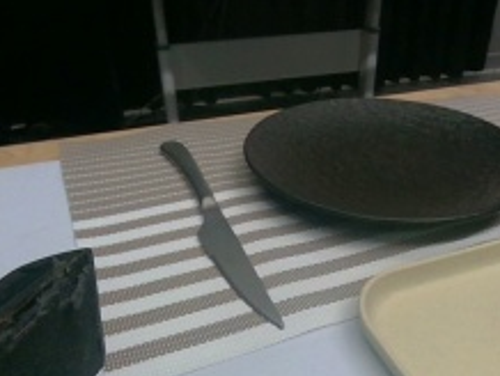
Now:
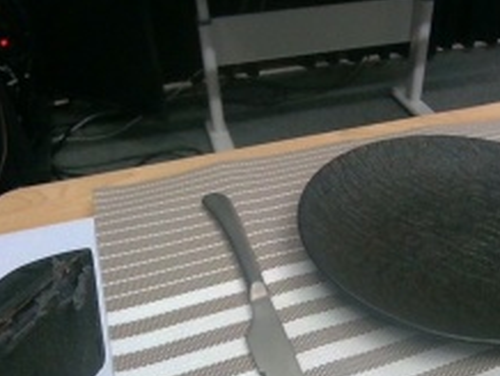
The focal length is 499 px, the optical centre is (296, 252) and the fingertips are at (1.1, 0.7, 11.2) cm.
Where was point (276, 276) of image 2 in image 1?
[225, 196]
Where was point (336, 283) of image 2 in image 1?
[278, 190]
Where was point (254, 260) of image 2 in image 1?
[206, 185]
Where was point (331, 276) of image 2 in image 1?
[275, 184]
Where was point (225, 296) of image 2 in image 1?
[180, 210]
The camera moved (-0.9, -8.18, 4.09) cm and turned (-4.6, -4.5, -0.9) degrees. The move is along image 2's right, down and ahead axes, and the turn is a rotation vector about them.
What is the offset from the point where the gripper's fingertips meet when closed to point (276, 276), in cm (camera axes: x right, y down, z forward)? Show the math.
Match in image 1: (225, 196)
Lens distortion: small
Without the rotation = (225, 196) rotated by (4.6, 4.5, 0.9) degrees = (265, 155)
Parallax in y = 155 − 276 = -121 px
Pixels from centre = 155 − 252 = -97 px
Depth = (focal length × move down − pixels from centre × move ahead) ÷ parallax = (499 × (-8.18) − (-97) × 4.09) ÷ (-121) = (-4081.82 − (-396.73)) ÷ (-121) = -3685.09 ÷ (-121) = 30.5 cm
Right of the camera = (x − centre x) × depth ÷ focal length = (276 − 296) × 30.5 ÷ 499 = -1.2 cm
Down from the camera = (y − centre y) × depth ÷ focal length = (276 − 252) × 30.5 ÷ 499 = 1.5 cm
Offset = (right, down, depth) − fingertips = (-1.2, 1.5, 30.5) − (1.1, 0.7, 11.2) = (-2.3, 0.8, 19.3) cm
Would closing now pinch that exact spot? no
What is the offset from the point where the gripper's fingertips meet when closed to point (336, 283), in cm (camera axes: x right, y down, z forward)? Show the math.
Match in image 1: (278, 190)
Lens distortion: small
Without the rotation = (278, 190) rotated by (4.6, 4.5, 0.9) degrees = (319, 149)
Parallax in y = 149 − 283 = -134 px
Pixels from centre = 149 − 252 = -103 px
Depth = (focal length × move down − pixels from centre × move ahead) ÷ parallax = (499 × (-8.18) − (-103) × 4.09) ÷ (-134) = (-4081.82 − (-421.27)) ÷ (-134) = -3660.55 ÷ (-134) = 27.3 cm
Right of the camera = (x − centre x) × depth ÷ focal length = (336 − 296) × 27.3 ÷ 499 = 2.2 cm
Down from the camera = (y − centre y) × depth ÷ focal length = (283 − 252) × 27.3 ÷ 499 = 1.7 cm
Offset = (right, down, depth) − fingertips = (2.2, 1.7, 27.3) − (1.1, 0.7, 11.2) = (1.1, 1.0, 16.1) cm
Would closing now pinch that exact spot? no
